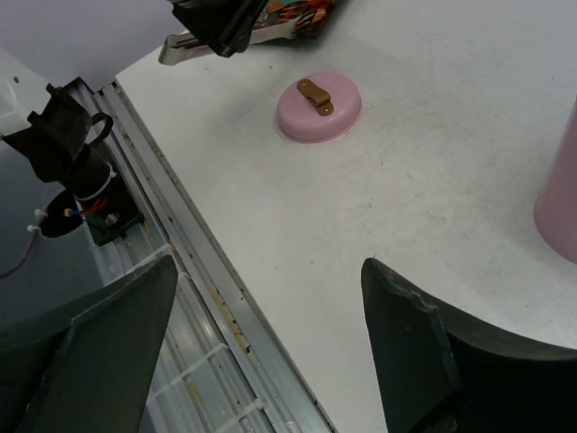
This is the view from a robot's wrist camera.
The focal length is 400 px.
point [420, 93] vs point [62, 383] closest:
Point [62, 383]
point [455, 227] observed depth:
37.8 centimeters
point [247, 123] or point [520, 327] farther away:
Point [247, 123]
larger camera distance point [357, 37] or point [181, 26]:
Point [181, 26]
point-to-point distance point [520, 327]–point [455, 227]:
10.4 centimeters
